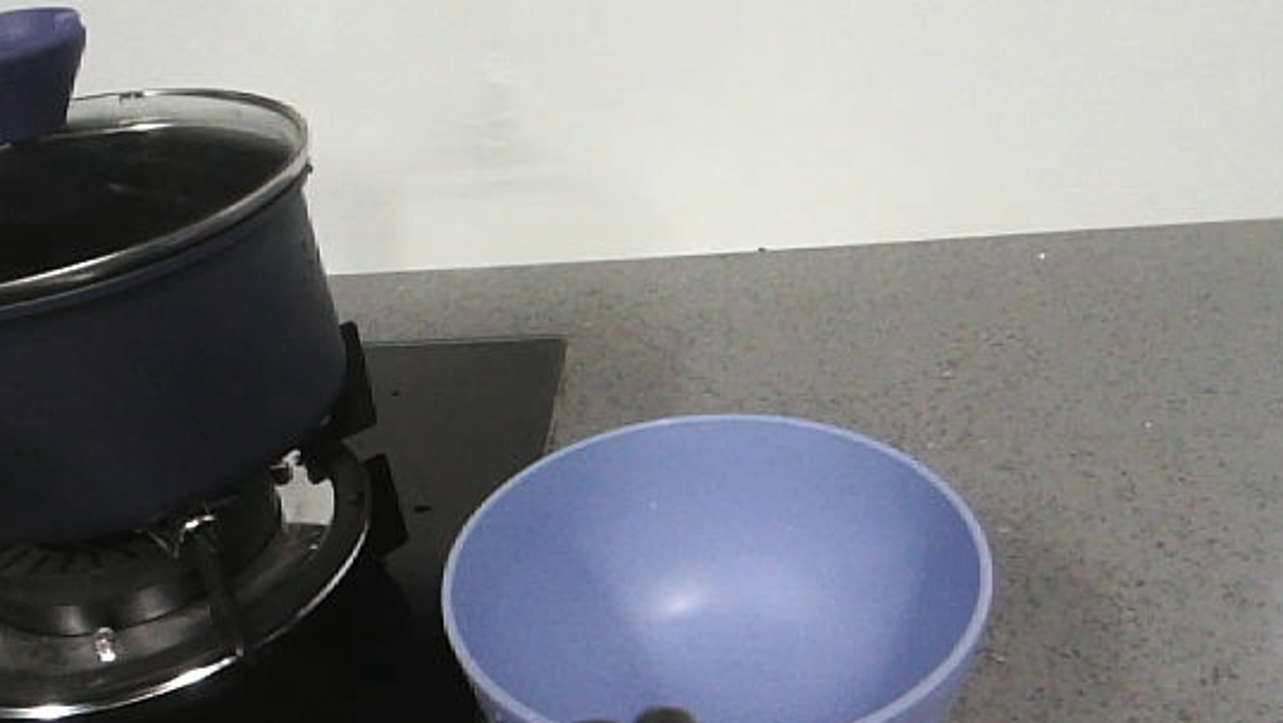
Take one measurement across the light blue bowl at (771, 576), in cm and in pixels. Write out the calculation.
Real span ≈ 14.7 cm
Edges: (457, 543), (965, 676)
Span in the image = √((965 − 457)² + (676 − 543)²) = 525 px
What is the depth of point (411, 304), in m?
0.647
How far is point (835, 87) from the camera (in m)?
0.614
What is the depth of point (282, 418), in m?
0.394
